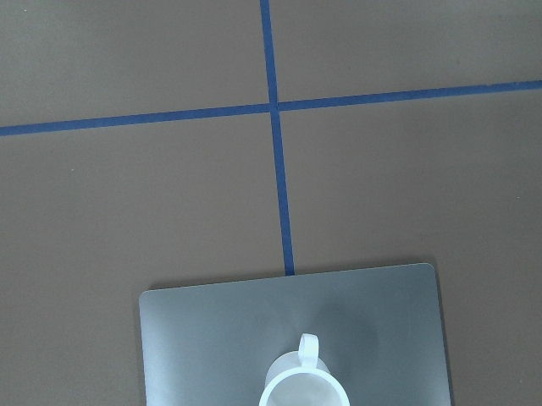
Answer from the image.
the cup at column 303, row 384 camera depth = 355 mm
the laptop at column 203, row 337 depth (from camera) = 400 mm
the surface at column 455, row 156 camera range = 426 mm
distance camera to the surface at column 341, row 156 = 423 mm
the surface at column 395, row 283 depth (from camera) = 410 mm
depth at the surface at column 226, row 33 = 430 mm
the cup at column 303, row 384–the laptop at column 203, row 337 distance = 110 mm
